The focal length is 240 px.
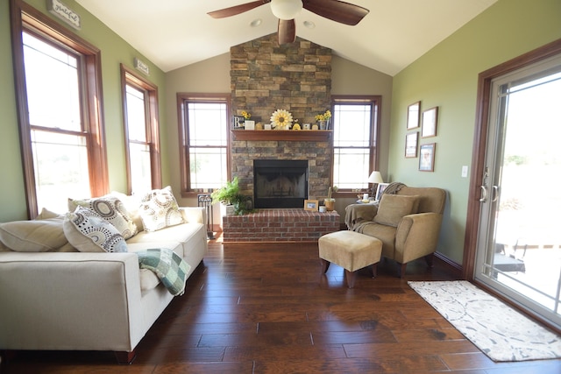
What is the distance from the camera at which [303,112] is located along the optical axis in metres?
4.16

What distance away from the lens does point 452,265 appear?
275 centimetres

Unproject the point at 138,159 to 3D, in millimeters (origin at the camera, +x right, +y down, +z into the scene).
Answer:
(-2100, -403, 3564)

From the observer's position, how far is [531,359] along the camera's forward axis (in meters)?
1.53

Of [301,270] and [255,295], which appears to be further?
[301,270]

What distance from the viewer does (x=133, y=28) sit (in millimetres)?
2818

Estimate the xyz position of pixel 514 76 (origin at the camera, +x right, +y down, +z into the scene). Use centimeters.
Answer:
(205, -97, 210)

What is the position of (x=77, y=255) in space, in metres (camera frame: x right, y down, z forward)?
(-1.24, 0.42, 1.47)

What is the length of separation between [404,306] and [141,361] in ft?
6.68

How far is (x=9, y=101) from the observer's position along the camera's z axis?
171 cm

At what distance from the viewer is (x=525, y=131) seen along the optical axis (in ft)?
6.75

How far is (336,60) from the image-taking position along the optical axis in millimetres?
4219

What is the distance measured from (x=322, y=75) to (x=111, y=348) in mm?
4286

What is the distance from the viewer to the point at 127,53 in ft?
9.98

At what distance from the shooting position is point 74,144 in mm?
2418

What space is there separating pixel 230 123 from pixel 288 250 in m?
2.45

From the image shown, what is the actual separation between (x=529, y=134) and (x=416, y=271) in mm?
1696

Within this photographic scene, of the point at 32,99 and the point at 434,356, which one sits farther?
the point at 32,99

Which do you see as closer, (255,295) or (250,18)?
(255,295)

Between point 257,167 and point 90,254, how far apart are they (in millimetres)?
2968

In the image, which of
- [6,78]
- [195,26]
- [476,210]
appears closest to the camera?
[6,78]

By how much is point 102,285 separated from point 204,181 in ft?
10.3

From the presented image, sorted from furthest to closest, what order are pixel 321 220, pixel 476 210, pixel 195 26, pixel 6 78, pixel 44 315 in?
pixel 321 220, pixel 195 26, pixel 476 210, pixel 6 78, pixel 44 315
